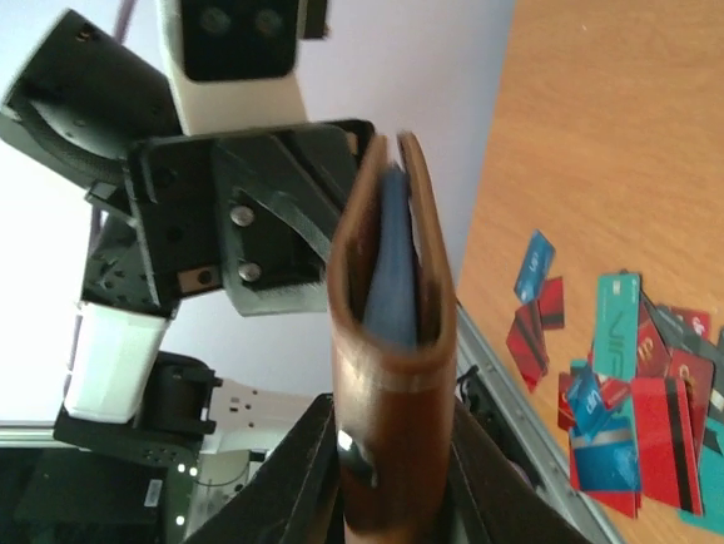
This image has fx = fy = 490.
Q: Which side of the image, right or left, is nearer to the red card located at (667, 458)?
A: right
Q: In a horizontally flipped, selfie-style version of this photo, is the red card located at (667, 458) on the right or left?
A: left
